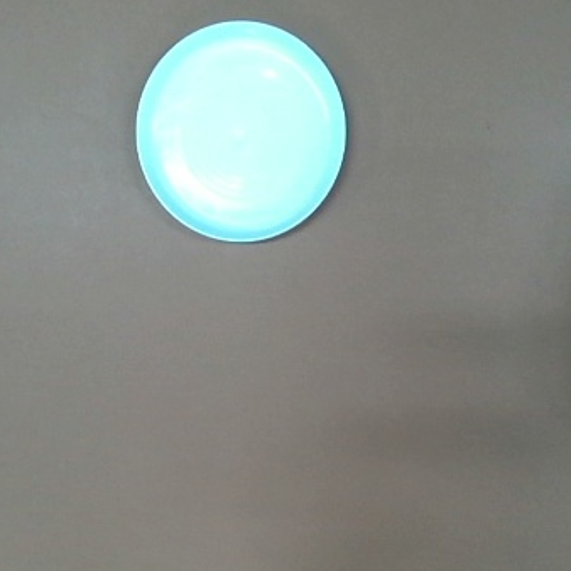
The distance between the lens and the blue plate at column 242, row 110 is 58.2 cm.
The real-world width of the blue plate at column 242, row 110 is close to 18.4 cm.
